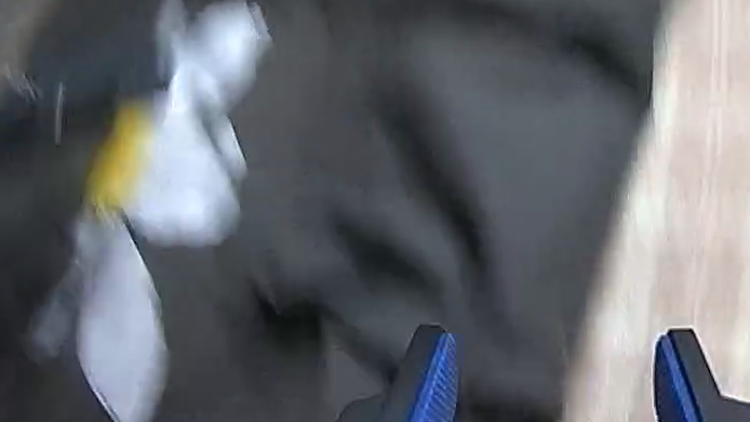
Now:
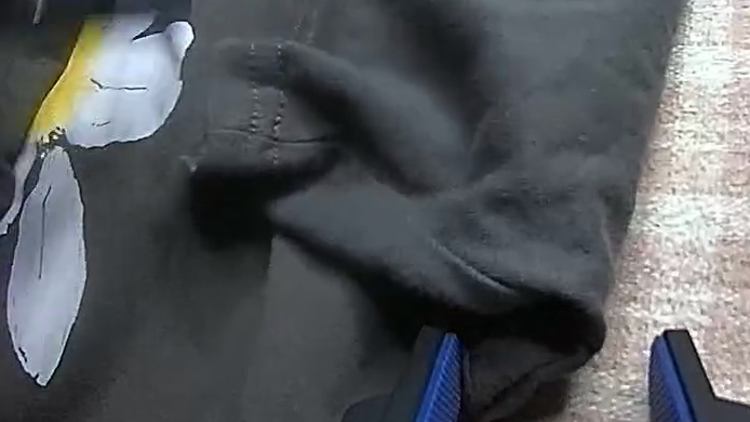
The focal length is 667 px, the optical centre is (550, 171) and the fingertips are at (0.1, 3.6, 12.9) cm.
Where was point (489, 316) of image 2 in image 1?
[475, 405]
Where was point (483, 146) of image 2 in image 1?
[473, 265]
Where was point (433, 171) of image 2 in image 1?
[432, 281]
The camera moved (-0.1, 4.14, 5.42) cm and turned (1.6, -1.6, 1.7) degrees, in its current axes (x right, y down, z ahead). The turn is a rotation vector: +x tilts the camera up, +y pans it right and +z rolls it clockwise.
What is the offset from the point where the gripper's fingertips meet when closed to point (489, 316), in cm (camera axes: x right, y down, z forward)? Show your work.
Match in image 1: (475, 405)
Lens distortion: too large to triangulate
Depth by eye: about 12.2 cm
Right of the camera = (x - centre x) * depth / focal length = (489 - 550) * 12.2 / 667 = -1.1 cm
Down from the camera = (y - centre y) * depth / focal length = (316 - 171) * 12.2 / 667 = 2.7 cm
Offset = (right, down, depth) - fingertips = (-1.1, 2.7, 12.2) - (0.1, 3.6, 12.9) = (-1.2, -0.9, -0.7) cm
Between the fingers? maybe
